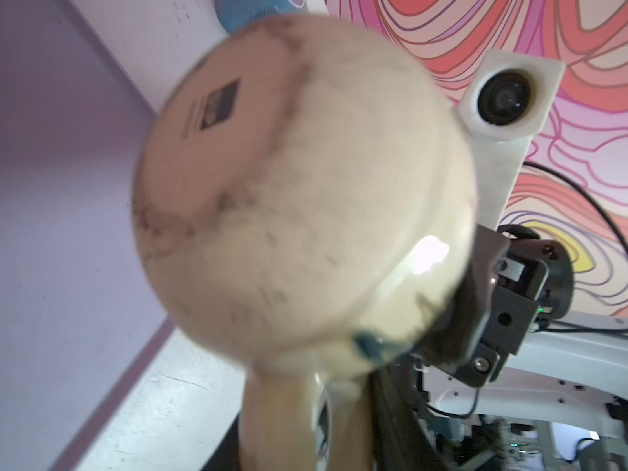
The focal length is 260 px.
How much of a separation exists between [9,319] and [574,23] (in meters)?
0.752

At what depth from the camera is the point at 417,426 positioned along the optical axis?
0.066 m

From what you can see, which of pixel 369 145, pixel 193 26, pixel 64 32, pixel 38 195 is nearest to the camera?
pixel 369 145

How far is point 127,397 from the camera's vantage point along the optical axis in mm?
208

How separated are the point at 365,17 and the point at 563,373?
0.645 metres

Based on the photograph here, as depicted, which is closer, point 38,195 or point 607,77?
point 38,195

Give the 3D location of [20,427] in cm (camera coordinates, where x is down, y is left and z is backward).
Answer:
(10.7, 17.6, -16.5)

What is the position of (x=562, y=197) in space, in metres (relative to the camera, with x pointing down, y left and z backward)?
(-0.068, -0.476, -0.488)

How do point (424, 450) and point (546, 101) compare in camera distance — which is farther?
point (546, 101)

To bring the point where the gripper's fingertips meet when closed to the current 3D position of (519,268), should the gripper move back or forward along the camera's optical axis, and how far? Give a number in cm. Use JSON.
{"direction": "forward", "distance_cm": 3.7}

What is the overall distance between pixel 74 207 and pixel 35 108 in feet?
0.225

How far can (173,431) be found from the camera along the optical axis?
23.4 cm

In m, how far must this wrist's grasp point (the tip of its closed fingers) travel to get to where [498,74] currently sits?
0.143

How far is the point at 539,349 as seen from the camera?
23.0cm

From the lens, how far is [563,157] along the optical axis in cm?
46.8

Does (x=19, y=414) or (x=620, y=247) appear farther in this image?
(x=620, y=247)

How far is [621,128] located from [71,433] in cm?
77.3

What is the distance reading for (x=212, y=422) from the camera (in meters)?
0.264

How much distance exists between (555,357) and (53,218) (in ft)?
1.364

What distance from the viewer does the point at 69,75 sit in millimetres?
211

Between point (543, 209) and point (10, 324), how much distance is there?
73.4cm

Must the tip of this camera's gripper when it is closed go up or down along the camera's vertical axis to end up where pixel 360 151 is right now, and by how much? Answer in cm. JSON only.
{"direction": "up", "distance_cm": 6.3}

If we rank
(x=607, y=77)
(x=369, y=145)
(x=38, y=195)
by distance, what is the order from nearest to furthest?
(x=369, y=145)
(x=38, y=195)
(x=607, y=77)

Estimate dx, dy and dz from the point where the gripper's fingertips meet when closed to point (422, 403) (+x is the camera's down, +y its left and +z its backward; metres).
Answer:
(0.160, -0.144, -0.256)

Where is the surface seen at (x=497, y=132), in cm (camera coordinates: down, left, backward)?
(-4.5, -8.6, -12.0)

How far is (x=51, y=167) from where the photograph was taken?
7.62 inches

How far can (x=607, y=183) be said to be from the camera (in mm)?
452
